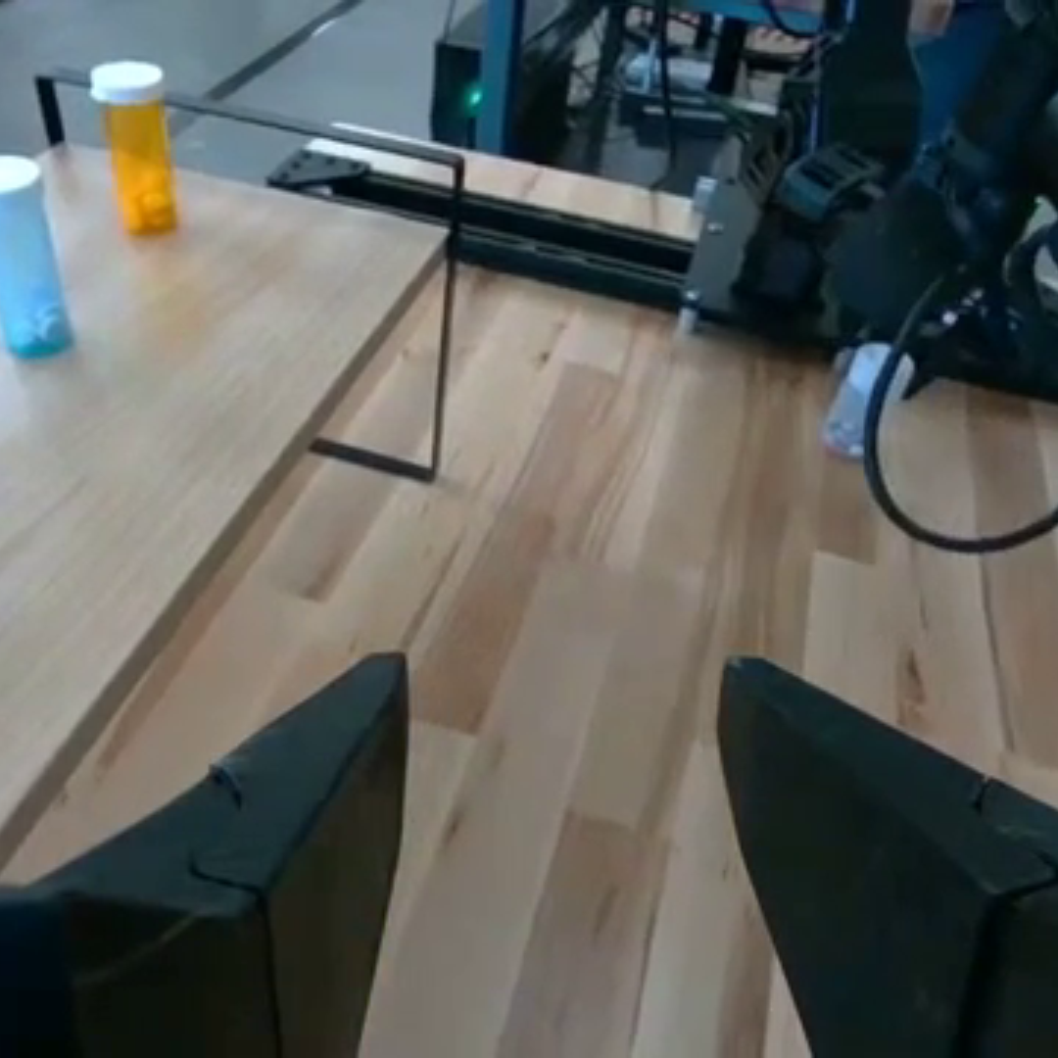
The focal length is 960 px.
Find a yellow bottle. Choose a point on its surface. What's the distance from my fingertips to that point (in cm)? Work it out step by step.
Where the fingertips would meet: at (582, 703), depth: about 11.0 cm
Yellow bottle: at (124, 83), depth: about 35.4 cm
Forward = object depth - fingertip depth = 35.4 - 11.0 = 24.4 cm
Right of the fingertips: about -14.8 cm
Down from the fingertips: about -18.9 cm
Total distance = sqrt(forward^2 + right^2 + down^2) = sqrt(24.4^2 + (-14.8)^2 + (-18.9)^2) = 34.2 cm
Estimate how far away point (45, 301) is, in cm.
32.3
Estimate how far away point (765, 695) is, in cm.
9.4
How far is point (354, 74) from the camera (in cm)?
307.1
